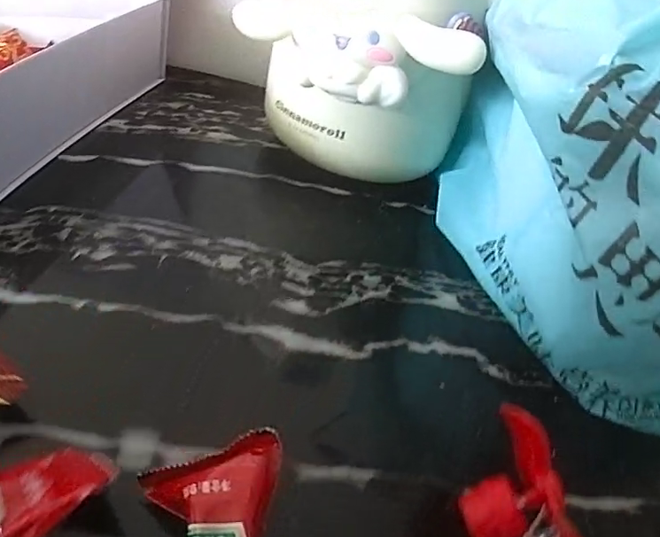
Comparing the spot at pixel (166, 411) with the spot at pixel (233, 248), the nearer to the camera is the spot at pixel (166, 411).
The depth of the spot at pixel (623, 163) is 143 mm.
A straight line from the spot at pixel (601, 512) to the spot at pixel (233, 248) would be 169 mm long.
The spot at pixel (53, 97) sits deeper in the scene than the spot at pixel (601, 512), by 60 mm.
